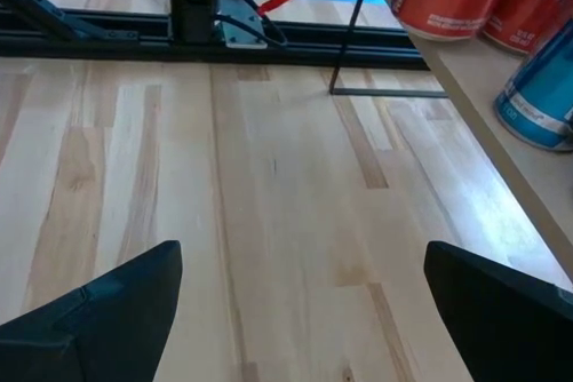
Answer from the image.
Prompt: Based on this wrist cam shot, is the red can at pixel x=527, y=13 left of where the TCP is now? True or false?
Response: false

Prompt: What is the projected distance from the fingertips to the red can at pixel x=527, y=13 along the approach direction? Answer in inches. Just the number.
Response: 6.9

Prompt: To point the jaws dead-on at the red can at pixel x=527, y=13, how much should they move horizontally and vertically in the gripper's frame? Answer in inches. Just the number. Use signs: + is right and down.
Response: [6.1, -3.3]

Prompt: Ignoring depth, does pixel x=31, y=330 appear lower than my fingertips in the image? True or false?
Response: true

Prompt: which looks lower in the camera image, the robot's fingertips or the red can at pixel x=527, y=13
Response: the robot's fingertips

